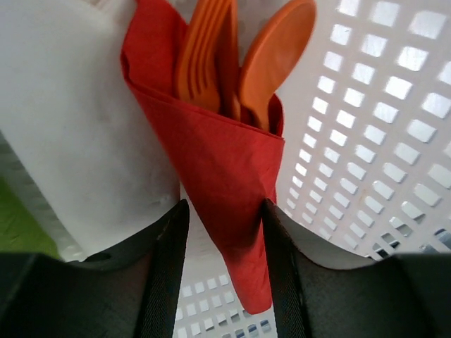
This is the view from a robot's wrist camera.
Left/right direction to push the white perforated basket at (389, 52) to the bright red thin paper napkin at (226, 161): left.
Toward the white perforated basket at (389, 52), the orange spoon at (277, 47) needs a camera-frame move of 1.5 in right, 0.0 in down and 0.0 in forward.
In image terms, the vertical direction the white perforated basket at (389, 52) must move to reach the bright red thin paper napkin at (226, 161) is down.
